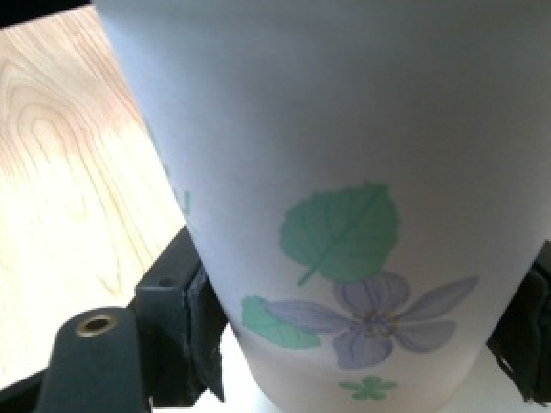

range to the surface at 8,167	0.23 metres.
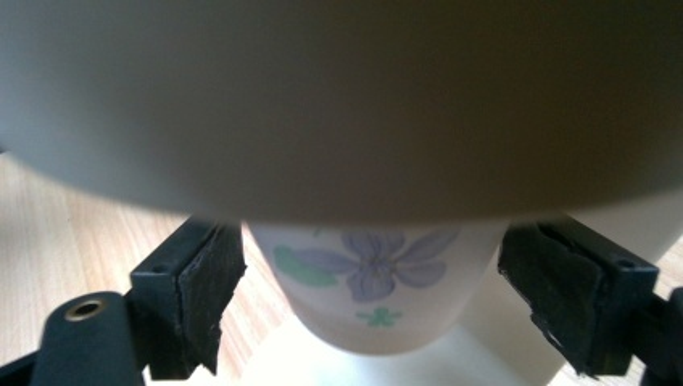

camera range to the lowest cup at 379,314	0.07 metres.
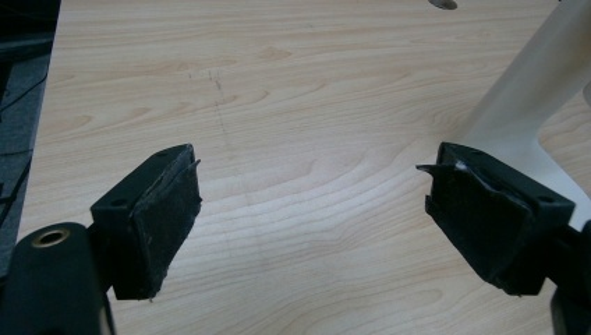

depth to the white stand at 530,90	0.23 metres.
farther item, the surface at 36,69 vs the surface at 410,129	The surface at 36,69.
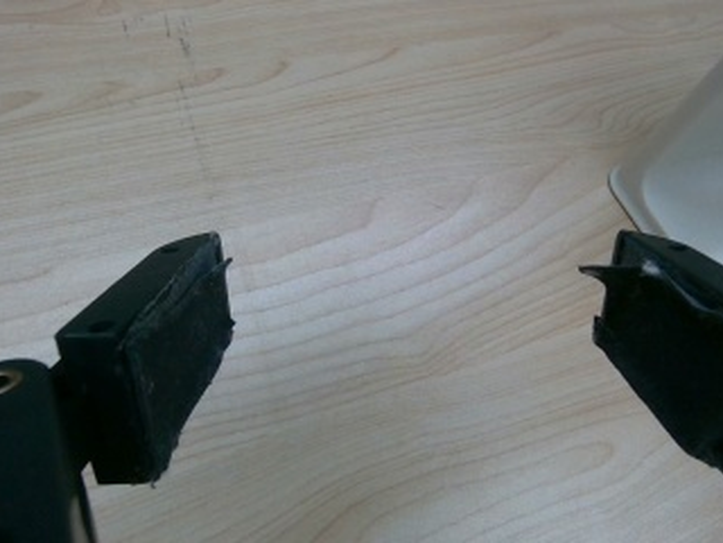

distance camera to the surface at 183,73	0.25 metres.
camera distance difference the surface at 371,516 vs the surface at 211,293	0.06 metres.
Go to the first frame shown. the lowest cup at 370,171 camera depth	0.04 metres.
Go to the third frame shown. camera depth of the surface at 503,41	0.44 metres.
